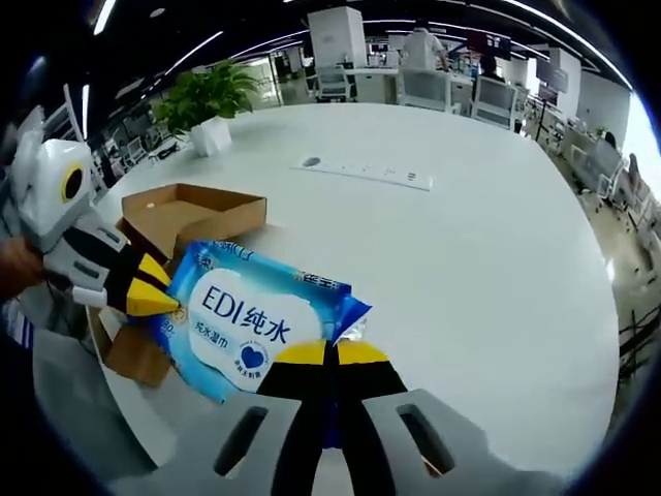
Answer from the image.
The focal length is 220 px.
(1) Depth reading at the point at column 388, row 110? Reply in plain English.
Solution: Close to 68.9cm.
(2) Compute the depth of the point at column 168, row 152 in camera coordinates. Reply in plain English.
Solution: Estimated at 84.2cm.
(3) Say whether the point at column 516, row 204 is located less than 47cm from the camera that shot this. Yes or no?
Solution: Yes
